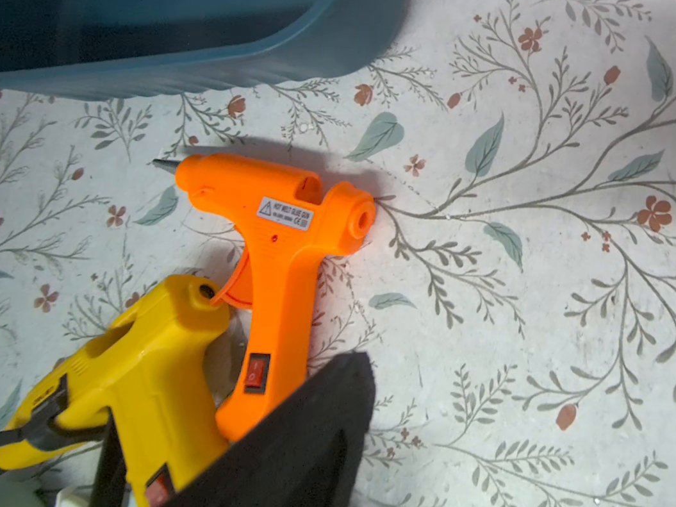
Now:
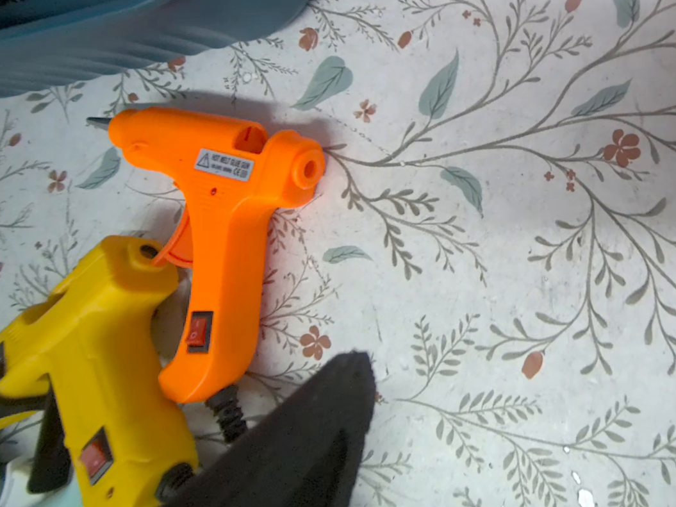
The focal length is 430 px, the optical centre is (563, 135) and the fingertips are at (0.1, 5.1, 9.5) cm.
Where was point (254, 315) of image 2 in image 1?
[302, 356]
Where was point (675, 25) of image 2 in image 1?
out of view
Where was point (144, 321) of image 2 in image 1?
[198, 358]
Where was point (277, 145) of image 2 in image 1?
[336, 198]
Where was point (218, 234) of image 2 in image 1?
[277, 279]
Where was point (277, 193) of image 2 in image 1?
[335, 242]
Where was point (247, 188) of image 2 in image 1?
[307, 237]
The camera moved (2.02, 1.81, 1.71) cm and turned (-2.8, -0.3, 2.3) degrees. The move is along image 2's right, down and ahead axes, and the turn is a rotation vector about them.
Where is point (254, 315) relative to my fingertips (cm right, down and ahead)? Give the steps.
In image 1: (302, 356)
Lens distortion: small
Corrected for the turn = (302, 356) rotated by (2.8, 0.3, -2.3) degrees = (320, 339)
Shift in x = 320 − 254 = 66 px
Pixels from centre = 320 − 563 = -243 px
Depth = (focal length × move right − pixels from centre × move ahead) ÷ shift = (430 × 2.02 − (-243) × 1.71) ÷ 66 = (868.6 − (-415.53)) ÷ 66 = 1284.13 ÷ 66 = 19.5 cm
Right of the camera ≈ -14.1 cm
Down from the camera ≈ 7.6 cm
From the fingertips = (right, down, depth) − fingertips = (-14.1, 7.6, 19.5) − (0.1, 5.1, 9.5) = (-14.2, 2.5, 10.0) cm
Between the fingers? no
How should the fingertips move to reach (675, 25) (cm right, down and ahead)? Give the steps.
In image 1: out of view, so can't triangulate
Depth ≈ 19.6 cm
Right of the camera ≈ 5.1 cm
Down from the camera ≈ -4.7 cm
From the fingertips = (right, down, depth) − fingertips = (5.1, -4.7, 19.6) − (0.1, 5.1, 9.5) = (5.0, -9.8, 10.1) cm
Between the fingers? no
